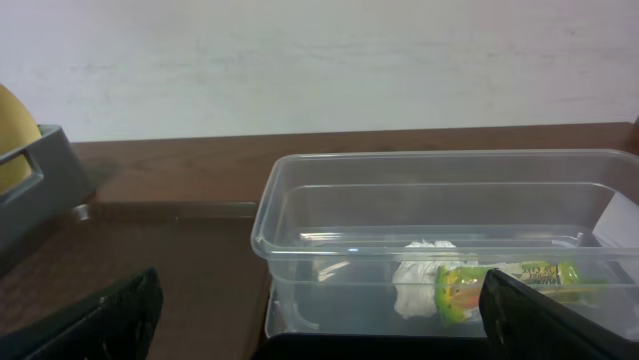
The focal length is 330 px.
**Forward gap along the tool axis between gripper tips and the tray at (101,243)? Tell me briefly.**
About 24 cm, forward only.

**What's the sideways correction so the jaws line up with the tray at (101,243)? Tell me briefly.**
26 cm left, more or less.

